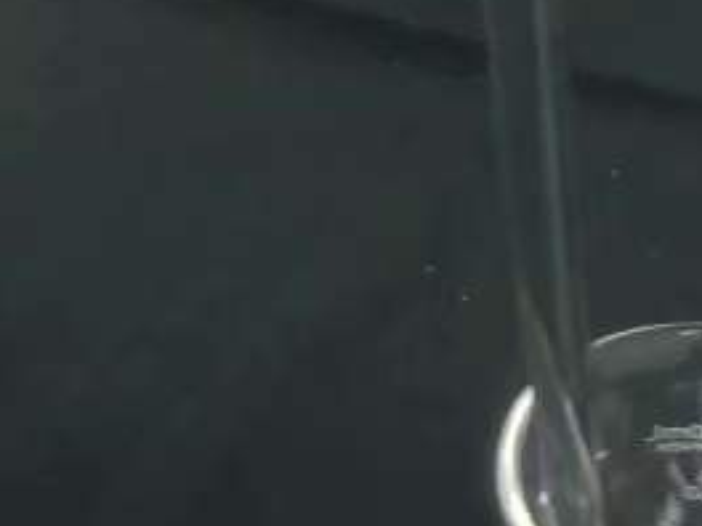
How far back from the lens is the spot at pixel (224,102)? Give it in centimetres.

About 50.9 cm.

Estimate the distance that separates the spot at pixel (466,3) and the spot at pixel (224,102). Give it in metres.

The distance is about 0.090 m.

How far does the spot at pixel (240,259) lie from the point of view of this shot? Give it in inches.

Roughly 17.9 in from the viewpoint.

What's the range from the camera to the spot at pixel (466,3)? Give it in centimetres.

I'd estimate 54.0 cm.

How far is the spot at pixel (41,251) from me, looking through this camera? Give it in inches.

Around 18.2 in.

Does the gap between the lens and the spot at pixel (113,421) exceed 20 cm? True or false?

True.

